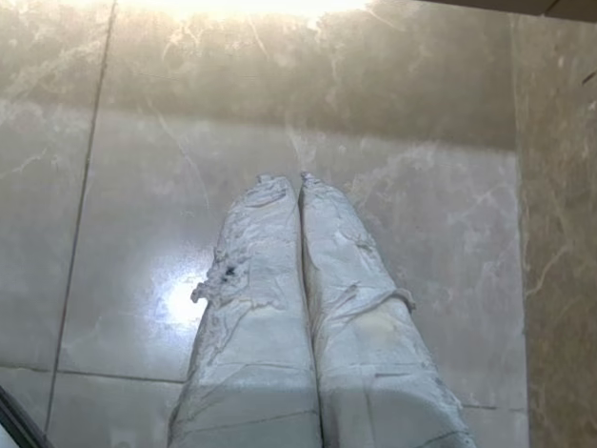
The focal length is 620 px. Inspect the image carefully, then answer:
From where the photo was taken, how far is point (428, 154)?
32.81 inches

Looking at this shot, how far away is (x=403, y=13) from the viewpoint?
2.920 ft

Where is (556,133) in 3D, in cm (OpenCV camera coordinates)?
(30.8, -10.9, 76.6)

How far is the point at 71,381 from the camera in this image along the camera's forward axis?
67.7 cm

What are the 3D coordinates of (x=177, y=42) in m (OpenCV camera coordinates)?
(-0.165, -0.245, 0.813)

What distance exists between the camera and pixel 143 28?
0.809 meters

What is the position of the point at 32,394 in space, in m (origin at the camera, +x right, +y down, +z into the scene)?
(-0.304, 0.193, 0.667)

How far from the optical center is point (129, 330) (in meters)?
0.704

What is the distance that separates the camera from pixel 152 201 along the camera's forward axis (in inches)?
29.53

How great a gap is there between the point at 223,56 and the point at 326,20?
0.517 ft

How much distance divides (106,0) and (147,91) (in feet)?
0.481

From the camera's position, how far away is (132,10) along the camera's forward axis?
81.3 cm

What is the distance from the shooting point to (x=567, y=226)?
2.368ft

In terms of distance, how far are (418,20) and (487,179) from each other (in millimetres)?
250

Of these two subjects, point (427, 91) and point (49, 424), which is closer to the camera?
point (49, 424)

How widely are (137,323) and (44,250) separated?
14.4 cm

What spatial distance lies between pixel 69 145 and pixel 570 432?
0.672 metres

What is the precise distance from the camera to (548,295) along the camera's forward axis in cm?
74.5

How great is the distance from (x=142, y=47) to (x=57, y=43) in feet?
0.364
